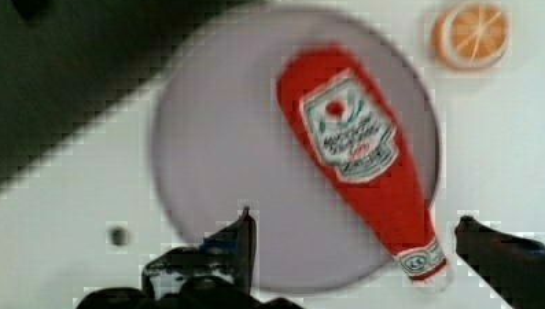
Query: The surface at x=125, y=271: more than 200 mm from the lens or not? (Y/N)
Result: Y.
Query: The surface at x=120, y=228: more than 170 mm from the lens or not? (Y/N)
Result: Y.
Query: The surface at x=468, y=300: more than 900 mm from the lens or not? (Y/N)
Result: N.
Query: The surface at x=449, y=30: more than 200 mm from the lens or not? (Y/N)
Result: Y.
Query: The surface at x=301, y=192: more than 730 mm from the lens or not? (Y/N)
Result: N.
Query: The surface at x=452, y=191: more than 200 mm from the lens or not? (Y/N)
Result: Y.
